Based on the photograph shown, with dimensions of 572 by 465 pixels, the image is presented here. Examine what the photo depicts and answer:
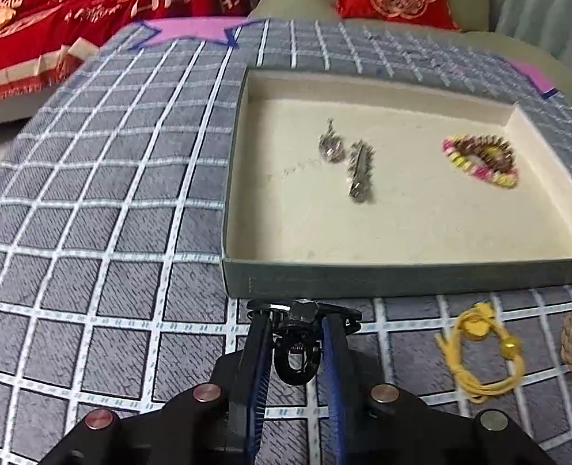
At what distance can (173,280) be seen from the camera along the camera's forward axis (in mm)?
189

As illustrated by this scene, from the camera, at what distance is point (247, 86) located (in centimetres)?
29.1

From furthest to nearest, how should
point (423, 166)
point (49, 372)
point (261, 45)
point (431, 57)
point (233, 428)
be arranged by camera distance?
point (431, 57) → point (261, 45) → point (423, 166) → point (49, 372) → point (233, 428)

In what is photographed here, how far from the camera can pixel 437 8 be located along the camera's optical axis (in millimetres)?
895

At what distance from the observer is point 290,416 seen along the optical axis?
0.484 ft

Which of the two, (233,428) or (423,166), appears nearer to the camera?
(233,428)

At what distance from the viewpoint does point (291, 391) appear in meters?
0.156

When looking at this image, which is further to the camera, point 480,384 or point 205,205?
point 205,205

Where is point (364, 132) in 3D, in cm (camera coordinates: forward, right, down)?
(28.7, 6.6, -8.4)

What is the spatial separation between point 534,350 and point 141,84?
1.360 feet

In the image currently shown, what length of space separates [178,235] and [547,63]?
1.110 meters

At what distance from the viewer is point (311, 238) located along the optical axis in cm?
21.1

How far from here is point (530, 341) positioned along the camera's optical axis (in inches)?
6.83

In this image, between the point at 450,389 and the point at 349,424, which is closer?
the point at 349,424

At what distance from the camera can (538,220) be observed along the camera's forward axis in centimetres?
23.9

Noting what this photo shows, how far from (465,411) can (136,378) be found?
16.6 centimetres

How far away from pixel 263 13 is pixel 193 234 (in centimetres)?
69.6

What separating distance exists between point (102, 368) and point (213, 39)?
16.75 inches

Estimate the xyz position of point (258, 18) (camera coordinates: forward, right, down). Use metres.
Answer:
(0.688, -0.064, -0.477)

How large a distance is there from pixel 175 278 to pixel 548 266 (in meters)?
0.223

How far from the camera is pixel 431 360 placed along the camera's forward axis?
0.167 m

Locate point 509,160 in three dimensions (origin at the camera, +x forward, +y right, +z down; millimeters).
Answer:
(265, 197, -64)

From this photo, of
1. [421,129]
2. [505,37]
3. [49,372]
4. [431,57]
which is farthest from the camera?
[505,37]
